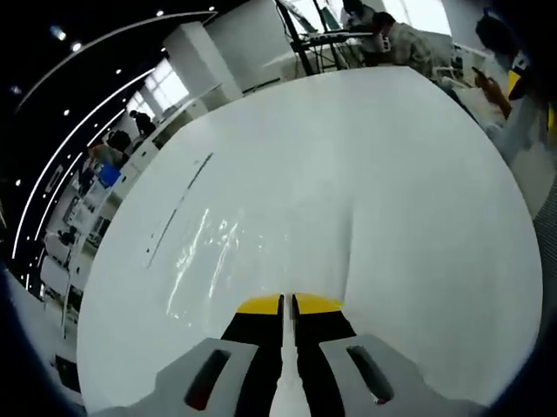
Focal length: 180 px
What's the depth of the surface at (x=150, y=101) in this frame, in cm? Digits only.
378.3
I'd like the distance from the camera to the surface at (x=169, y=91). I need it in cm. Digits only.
356.0
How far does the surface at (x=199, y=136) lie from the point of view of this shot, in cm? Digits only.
57.0
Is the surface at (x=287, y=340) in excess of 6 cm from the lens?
Yes.
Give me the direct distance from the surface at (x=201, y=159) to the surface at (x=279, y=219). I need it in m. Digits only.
0.321
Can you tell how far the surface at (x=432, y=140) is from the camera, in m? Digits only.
0.187
